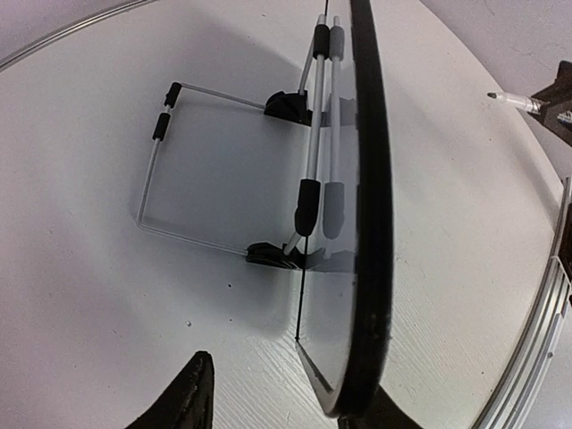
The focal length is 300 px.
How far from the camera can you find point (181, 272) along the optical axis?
23.9 cm

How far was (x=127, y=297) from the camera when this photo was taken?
0.719 feet

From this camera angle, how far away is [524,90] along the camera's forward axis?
50.2 cm

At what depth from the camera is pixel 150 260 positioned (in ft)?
0.770

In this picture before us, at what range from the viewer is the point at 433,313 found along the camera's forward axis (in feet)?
0.958

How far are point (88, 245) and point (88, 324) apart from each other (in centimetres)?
6.7

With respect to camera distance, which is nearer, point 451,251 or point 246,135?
point 246,135

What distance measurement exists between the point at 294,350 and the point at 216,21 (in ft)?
1.304

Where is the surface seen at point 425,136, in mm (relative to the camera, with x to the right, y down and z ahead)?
(203, -100, 378)

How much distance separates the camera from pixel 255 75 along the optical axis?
1.078ft

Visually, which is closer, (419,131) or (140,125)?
(140,125)

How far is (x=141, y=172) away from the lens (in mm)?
256

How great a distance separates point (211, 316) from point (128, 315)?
69 mm

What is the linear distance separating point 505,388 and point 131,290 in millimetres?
461

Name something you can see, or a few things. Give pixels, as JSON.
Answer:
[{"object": "wire stand", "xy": [223, 170]}]

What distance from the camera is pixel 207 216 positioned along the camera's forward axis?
0.855 ft

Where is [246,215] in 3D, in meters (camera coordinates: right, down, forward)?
(-0.029, 0.006, 0.271)

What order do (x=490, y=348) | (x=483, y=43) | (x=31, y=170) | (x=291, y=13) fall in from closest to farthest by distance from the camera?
(x=31, y=170) < (x=490, y=348) < (x=291, y=13) < (x=483, y=43)
